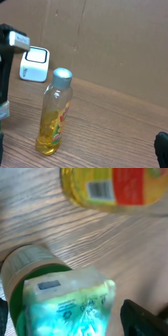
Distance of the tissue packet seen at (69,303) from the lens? about 3.0in
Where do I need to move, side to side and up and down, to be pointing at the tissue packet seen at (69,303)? right by 0.2in; up by 0.6in
